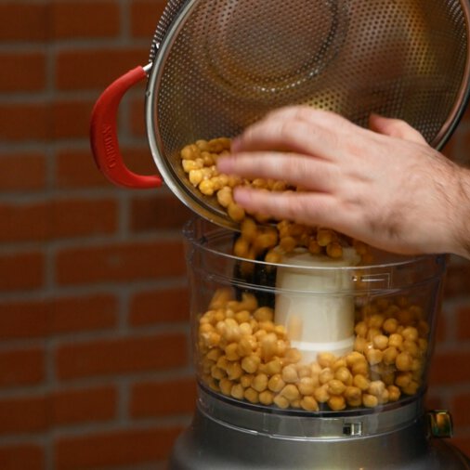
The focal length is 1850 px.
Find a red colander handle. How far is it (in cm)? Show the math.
Position in the image: (110, 131)
Edge pixels: (112, 83), (120, 185)
Span in pixels = √((120 - 112)² + (185 - 83)²) = 102 px
Physical span ≈ 8.0 cm
Depth = focal length · physical span / span in pixels = 1850 · 8.0 / 102 = 145.1 cm
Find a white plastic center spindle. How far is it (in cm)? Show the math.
Position in the image: (317, 303)
Edge pixels: (313, 254), (315, 359)
Span in pixels = √((315 - 313)² + (359 - 254)²) = 105 px
Physical span ≈ 8.3 cm
Depth = focal length · physical span / span in pixels = 1850 · 8.3 / 105 = 146.2 cm
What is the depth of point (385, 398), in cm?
149.7
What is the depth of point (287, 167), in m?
1.410
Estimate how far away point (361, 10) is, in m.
1.490
